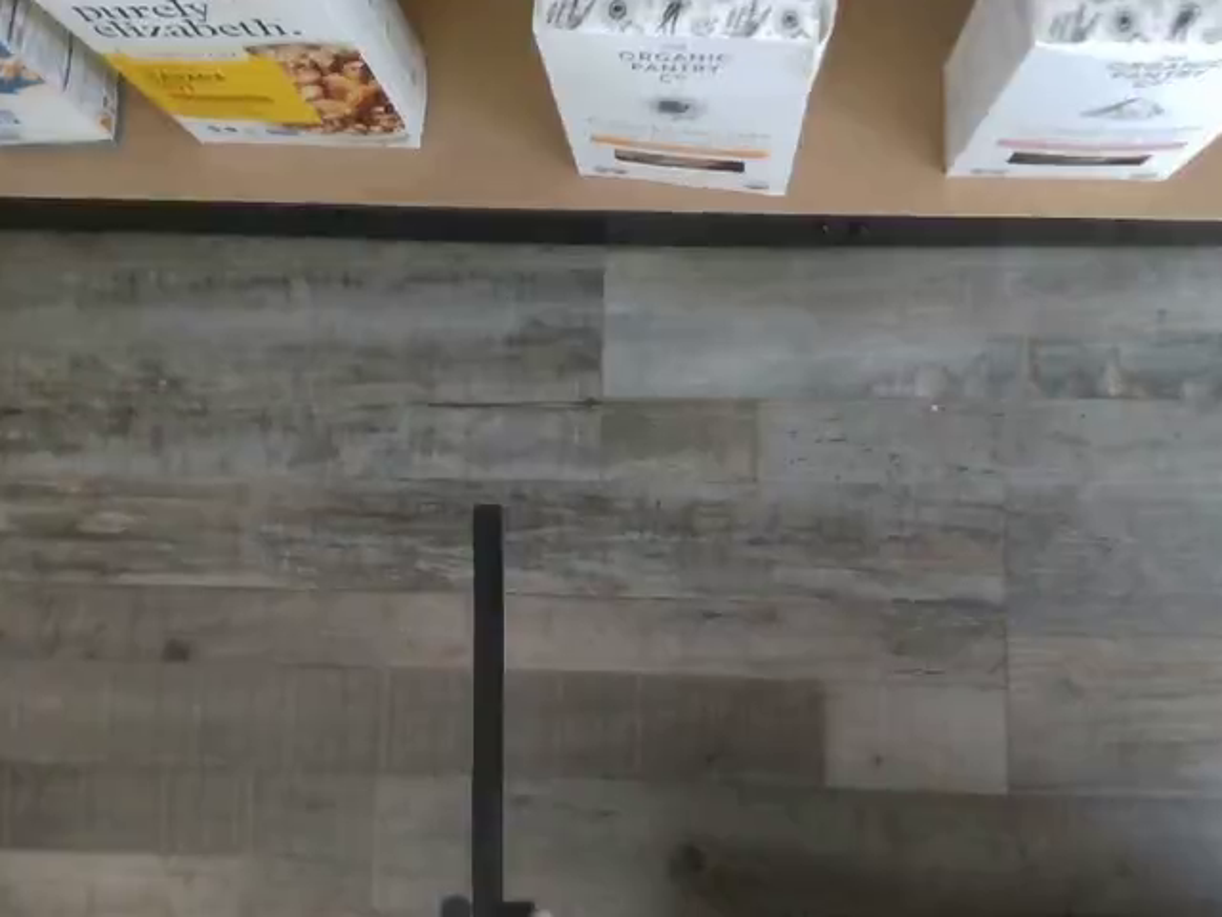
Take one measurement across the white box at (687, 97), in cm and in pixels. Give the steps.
Real size ~ 11.9 cm
Opposite edges: (556, 97), (808, 97)
Apparent size = 808 - 556 = 252 px
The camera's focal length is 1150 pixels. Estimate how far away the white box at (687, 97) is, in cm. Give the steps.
Depth = focal length * real size / apparent size = 1150 * 11.9 / 252 = 54.3 cm
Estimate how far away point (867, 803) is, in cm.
69.1
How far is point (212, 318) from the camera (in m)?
0.745
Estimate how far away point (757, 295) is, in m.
0.723
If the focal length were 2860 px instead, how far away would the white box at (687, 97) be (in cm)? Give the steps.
Depth = focal length * real size / apparent size = 2860 * 11.9 / 252 = 135.1 cm
